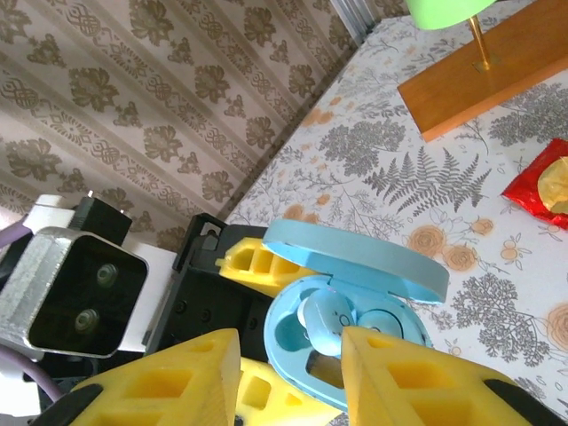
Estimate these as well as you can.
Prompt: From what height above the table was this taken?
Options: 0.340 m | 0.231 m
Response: 0.340 m

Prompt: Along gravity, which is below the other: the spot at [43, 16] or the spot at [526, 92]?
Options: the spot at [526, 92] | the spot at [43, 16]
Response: the spot at [526, 92]

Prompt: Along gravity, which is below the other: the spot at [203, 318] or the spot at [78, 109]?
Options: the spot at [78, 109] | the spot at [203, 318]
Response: the spot at [203, 318]

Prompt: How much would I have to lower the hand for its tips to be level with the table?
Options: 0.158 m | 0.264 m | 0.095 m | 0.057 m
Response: 0.264 m

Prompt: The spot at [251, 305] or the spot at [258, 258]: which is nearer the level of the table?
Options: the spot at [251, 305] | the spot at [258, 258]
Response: the spot at [251, 305]

